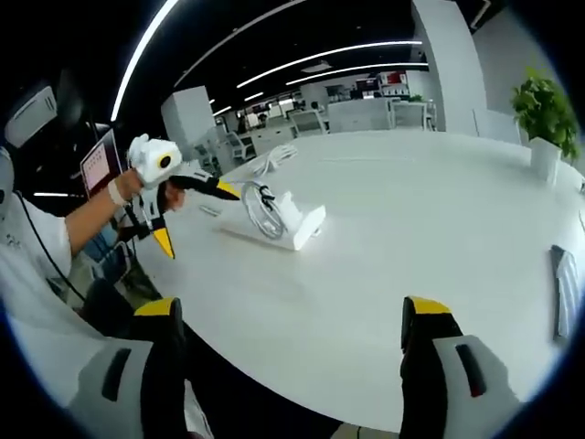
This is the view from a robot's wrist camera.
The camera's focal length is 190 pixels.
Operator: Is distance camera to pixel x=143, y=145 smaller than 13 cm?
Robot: Nope.
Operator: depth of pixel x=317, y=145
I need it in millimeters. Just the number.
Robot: 853
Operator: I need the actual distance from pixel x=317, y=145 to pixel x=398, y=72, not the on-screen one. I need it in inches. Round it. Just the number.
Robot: 216
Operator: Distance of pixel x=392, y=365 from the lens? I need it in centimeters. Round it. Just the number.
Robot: 11
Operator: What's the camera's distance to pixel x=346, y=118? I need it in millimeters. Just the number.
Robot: 1222
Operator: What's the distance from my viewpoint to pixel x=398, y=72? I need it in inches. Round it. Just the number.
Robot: 143
